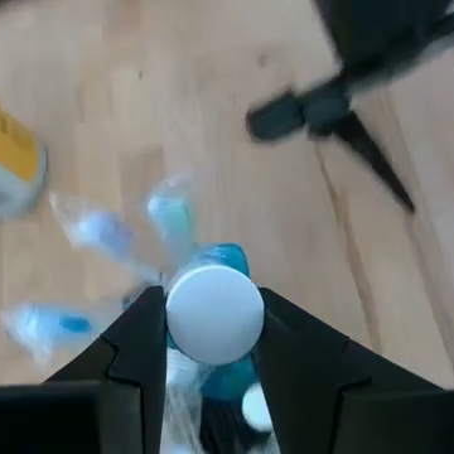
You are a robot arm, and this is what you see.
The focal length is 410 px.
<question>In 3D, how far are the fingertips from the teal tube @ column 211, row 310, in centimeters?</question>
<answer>~1.9 cm</answer>
